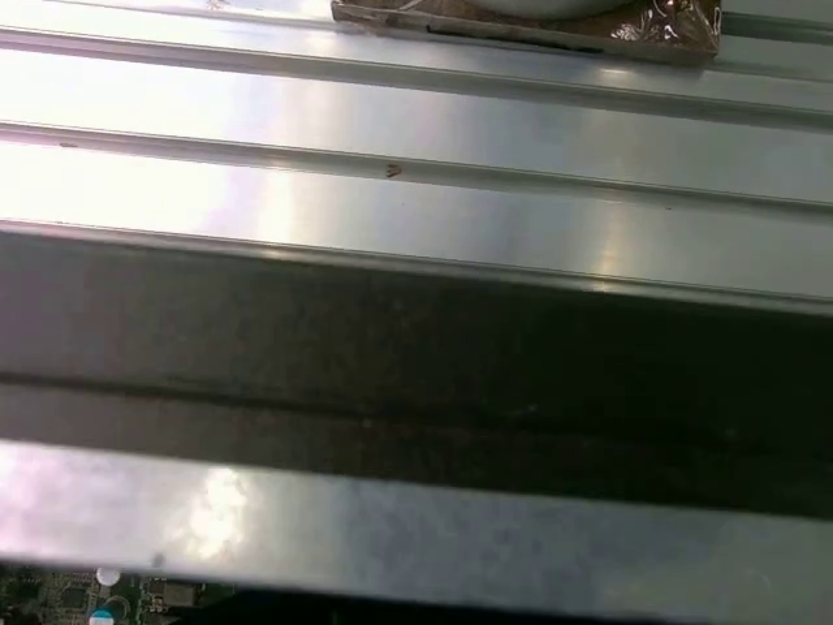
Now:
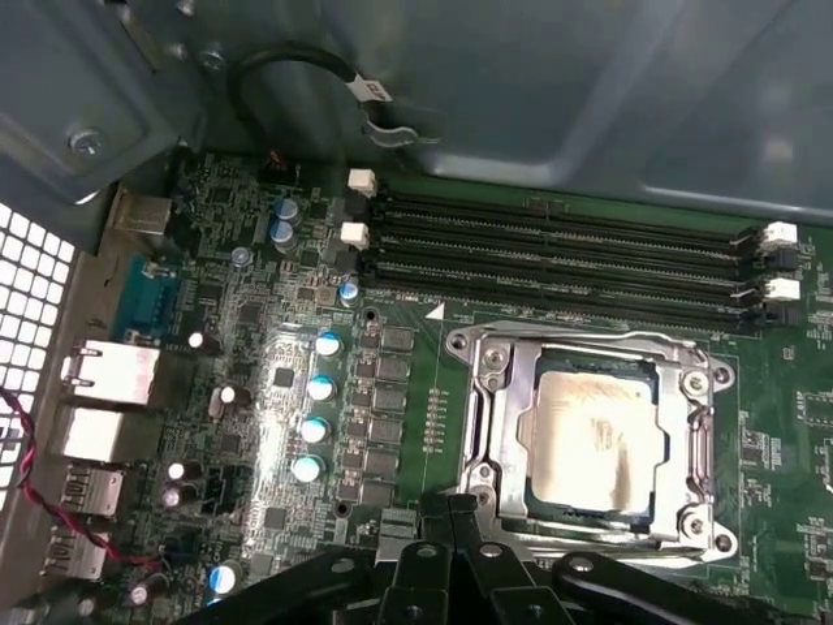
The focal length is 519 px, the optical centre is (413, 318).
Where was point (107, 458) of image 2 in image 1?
out of view
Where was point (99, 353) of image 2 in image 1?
out of view
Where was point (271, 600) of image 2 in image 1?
on the gripper
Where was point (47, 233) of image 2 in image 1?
out of view
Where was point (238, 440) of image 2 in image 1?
out of view
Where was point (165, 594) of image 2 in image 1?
out of view
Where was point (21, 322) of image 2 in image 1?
out of view
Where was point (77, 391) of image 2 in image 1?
out of view
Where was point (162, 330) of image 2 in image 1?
out of view
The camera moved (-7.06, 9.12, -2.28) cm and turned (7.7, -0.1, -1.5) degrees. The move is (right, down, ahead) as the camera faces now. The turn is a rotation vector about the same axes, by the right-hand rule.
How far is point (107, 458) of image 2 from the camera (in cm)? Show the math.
Match in image 1: out of view, so can't triangulate
Depth by eye ≈ 14.5 cm
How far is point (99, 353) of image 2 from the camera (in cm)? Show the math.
Match in image 1: out of view, so can't triangulate
Depth by eye ≈ 15.0 cm
